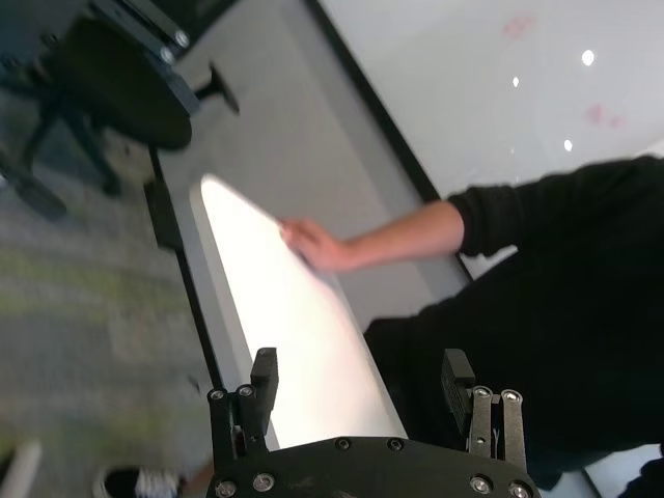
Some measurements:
> What distance separates the black office chair near 115,93 from the camera? Answer in mm.
1131 millimeters
> What distance separates point 608,382 from the camera? Answer in mm.
544 millimeters
> Guess how far point 197,67 is from the lens. Answer in mm.
1989 millimeters
> How far is point 161,250 from me, looking through this camera? Answer in mm.
1650 millimeters
> What distance separates the black office chair near 115,93 from point 533,441? Answer in mm.
1272 millimeters
> Please determine how far apart point 197,67 and point 313,261 are. Answer in mm.
1765 millimeters
> Point 157,115 closer than 3000 millimeters to the lens? (Y/N)
Y
